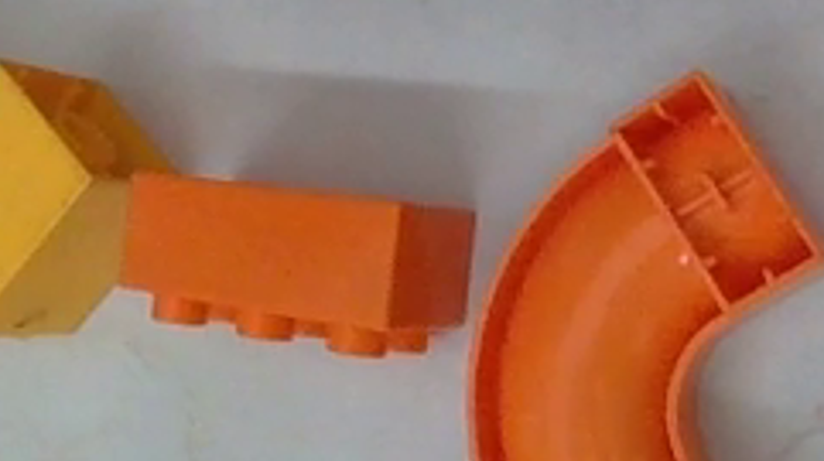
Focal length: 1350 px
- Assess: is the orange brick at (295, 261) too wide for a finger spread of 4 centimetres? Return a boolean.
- false
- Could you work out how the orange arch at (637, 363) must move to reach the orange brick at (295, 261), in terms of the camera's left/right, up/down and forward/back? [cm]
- left by 4.9 centimetres, up by 1.4 centimetres and forward by 0.6 centimetres
